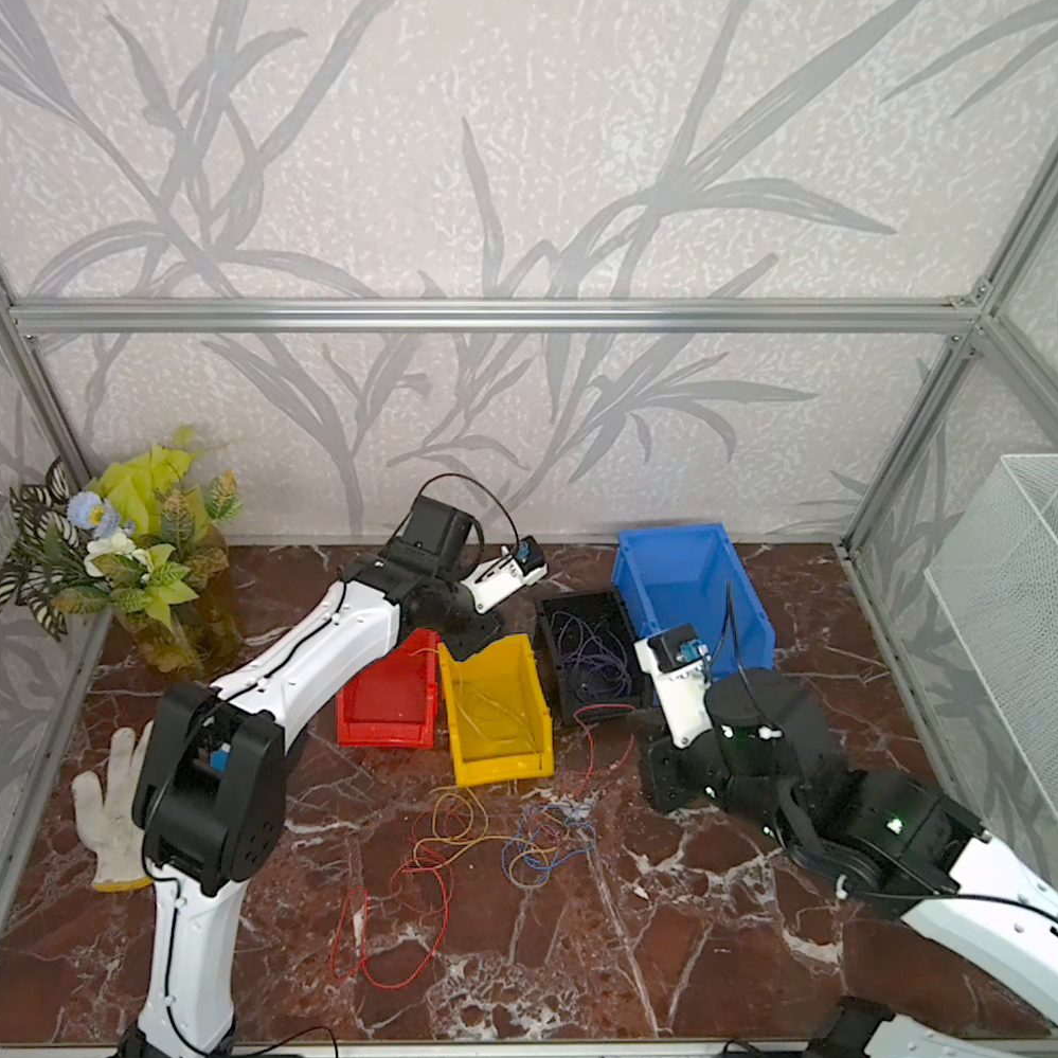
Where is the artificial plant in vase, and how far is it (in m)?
(140, 542), 0.902 m
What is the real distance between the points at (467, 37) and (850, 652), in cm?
89.3
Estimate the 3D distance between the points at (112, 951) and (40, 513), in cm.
50.0
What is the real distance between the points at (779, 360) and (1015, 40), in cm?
37.8
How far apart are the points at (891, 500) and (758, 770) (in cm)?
83.2
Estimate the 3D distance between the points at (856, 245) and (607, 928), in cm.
84.3
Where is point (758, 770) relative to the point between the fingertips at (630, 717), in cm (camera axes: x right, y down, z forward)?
4.0, 0.7, -20.1
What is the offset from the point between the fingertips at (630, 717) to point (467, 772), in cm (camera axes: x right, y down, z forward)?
-14.8, 9.6, 21.0
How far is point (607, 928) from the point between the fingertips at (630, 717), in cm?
28.1
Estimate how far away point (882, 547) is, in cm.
122.0
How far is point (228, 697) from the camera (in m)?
0.55
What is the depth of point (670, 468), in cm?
118.7
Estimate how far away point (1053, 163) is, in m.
0.83
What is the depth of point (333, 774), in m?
0.98
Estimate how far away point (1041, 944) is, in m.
0.44
